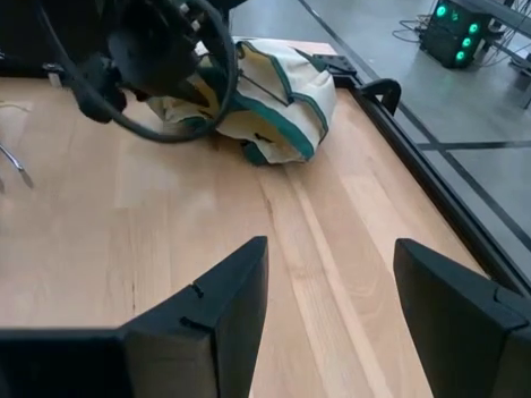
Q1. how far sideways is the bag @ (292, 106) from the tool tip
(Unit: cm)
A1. left: 2.0 centimeters

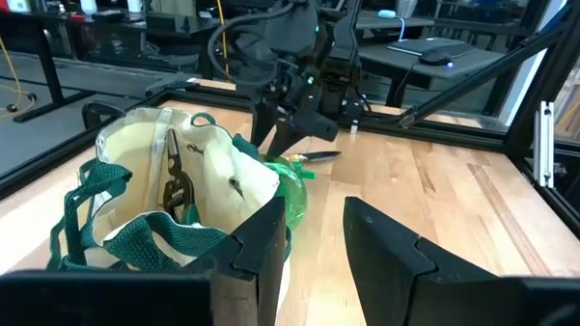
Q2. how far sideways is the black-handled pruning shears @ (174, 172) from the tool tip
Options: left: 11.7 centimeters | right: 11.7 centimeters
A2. left: 11.7 centimeters

